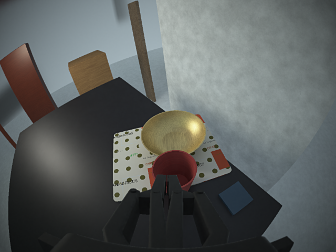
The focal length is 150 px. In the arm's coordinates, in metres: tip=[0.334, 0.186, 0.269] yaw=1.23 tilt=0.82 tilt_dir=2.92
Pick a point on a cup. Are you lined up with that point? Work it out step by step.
Cup: at (175, 166)
Spot straight below the gripper: (178, 221)
Error right in the image ≈ -0.001 m
Error up in the image ≈ 0.123 m
Image right, in the arm's axes = (cos(yaw), sin(yaw)) = (cos(1.23), sin(1.23)) = (0.334, 0.942)
Image up, in the arm's axes = (-sin(yaw), cos(yaw)) = (-0.942, 0.334)
Move = error right · image right + error up · image up = -0.001 · (0.334, 0.942) + 0.123 · (-0.942, 0.334) = (-0.116, 0.040) m
New position = tip + move = (0.334, 0.186) + (-0.116, 0.040) = (0.218, 0.226) m
Length of the move = √((-0.116)² + 0.040²) = 0.123 m
Lined up (within 0.02 m)? 0.123 ≥ 0.02, so no
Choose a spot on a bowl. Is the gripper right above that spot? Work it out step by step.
Bowl: at (173, 132)
Spot straight below the gripper: (178, 221)
Error right in the image ≈ -0.009 m
Error up in the image ≈ 0.264 m
Image right, in the arm's axes = (cos(yaw), sin(yaw)) = (cos(1.23), sin(1.23)) = (0.334, 0.942)
Image up, in the arm's axes = (-sin(yaw), cos(yaw)) = (-0.942, 0.334)
Move = error right · image right + error up · image up = -0.009 · (0.334, 0.942) + 0.264 · (-0.942, 0.334) = (-0.252, 0.080) m
New position = tip + move = (0.334, 0.186) + (-0.252, 0.080) = (0.082, 0.266) m
Length of the move = √((-0.252)² + 0.080²) = 0.264 m
Lined up (within 0.02 m)? 0.264 ≥ 0.02, so no
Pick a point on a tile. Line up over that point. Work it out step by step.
Tile: at (235, 198)
Spot straight below the gripper: (178, 221)
Error right in the image ≈ 0.133 m
Error up in the image ≈ 0.039 m
Image right, in the arm's axes = (cos(yaw), sin(yaw)) = (cos(1.23), sin(1.23)) = (0.334, 0.942)
Image up, in the arm's axes = (-sin(yaw), cos(yaw)) = (-0.942, 0.334)
Move = error right · image right + error up · image up = 0.133 · (0.334, 0.942) + 0.039 · (-0.942, 0.334) = (0.008, 0.138) m
New position = tip + move = (0.334, 0.186) + (0.008, 0.138) = (0.342, 0.324) m
Length of the move = √(0.008² + 0.138²) = 0.138 m
Lined up before the move (within 0.02 m)? 0.138 ≥ 0.02, so no
